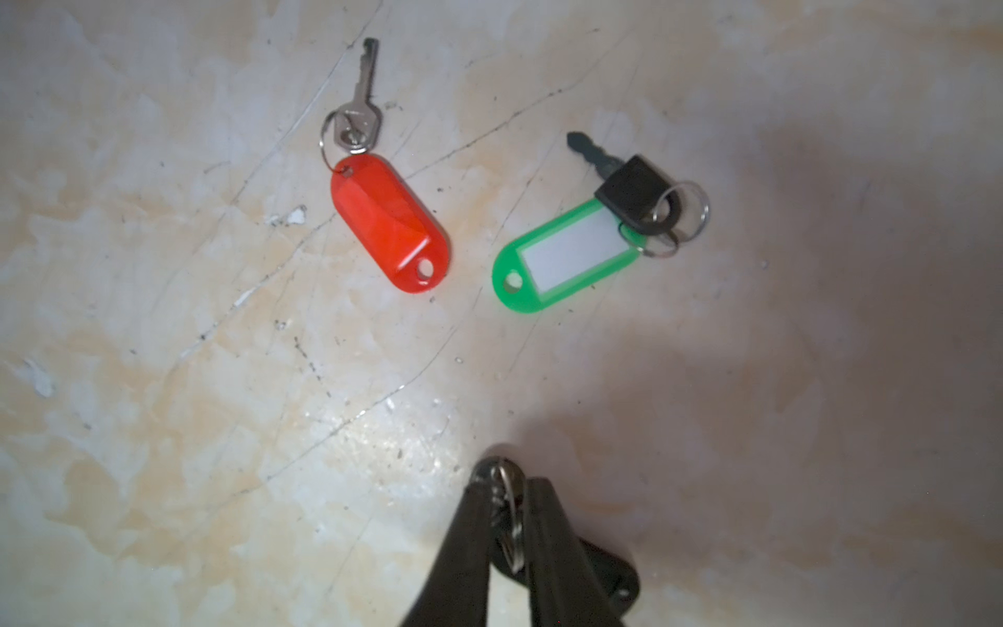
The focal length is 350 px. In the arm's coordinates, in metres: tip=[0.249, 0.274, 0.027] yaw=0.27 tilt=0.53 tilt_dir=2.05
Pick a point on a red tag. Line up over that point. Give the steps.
Red tag: at (402, 238)
Spot straight below the gripper: (510, 491)
Offset right in the picture ~ -0.035 m
Offset up in the picture ~ 0.073 m
Picture right, in the arm's axes = (cos(yaw), sin(yaw)) = (cos(0.27), sin(0.27)) = (0.964, 0.267)
Picture up, in the arm's axes = (-sin(yaw), cos(yaw)) = (-0.267, 0.964)
Move = offset right * picture right + offset up * picture up = -0.035 * (0.964, 0.267) + 0.073 * (-0.267, 0.964) = (-0.053, 0.061) m
Target = tip + move = (0.249, 0.274) + (-0.053, 0.061) = (0.196, 0.335) m
Distance to move = sqrt((-0.053)**2 + 0.061**2) = 0.081 m
Lined up before the move (within 0.02 m)? 0.081 >= 0.02, so no
